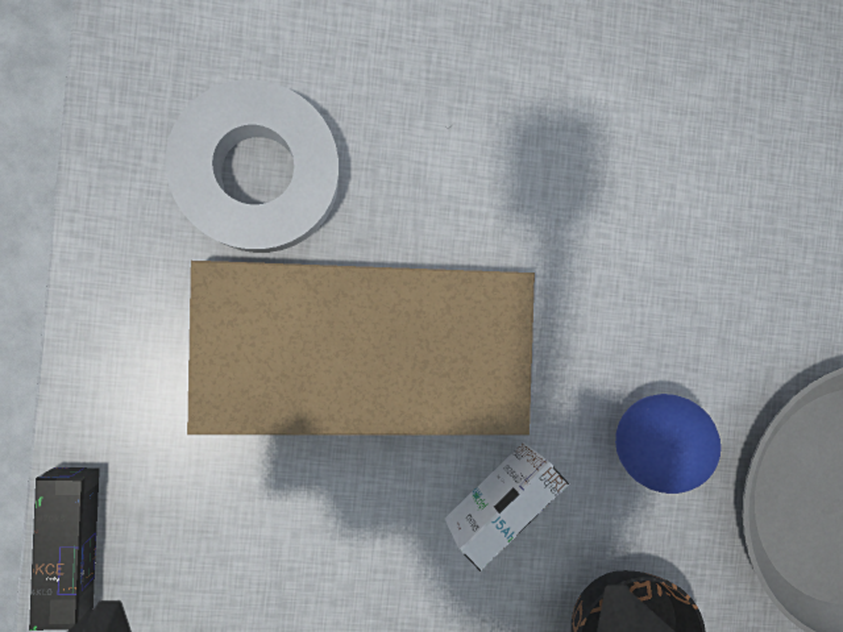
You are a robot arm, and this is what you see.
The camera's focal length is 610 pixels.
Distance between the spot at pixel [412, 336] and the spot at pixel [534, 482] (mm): 77
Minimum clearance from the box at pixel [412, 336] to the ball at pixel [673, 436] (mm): 40
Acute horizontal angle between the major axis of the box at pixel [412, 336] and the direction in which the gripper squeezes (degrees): 3
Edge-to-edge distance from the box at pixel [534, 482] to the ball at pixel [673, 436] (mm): 30
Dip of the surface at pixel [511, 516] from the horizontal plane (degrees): 0
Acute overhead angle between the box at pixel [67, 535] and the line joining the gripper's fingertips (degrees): 86
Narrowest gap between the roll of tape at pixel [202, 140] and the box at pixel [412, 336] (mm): 5
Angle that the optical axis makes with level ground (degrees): 82
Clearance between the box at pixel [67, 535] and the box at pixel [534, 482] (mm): 148
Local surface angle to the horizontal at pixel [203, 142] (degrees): 0
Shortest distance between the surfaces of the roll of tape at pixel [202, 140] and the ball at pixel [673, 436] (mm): 156
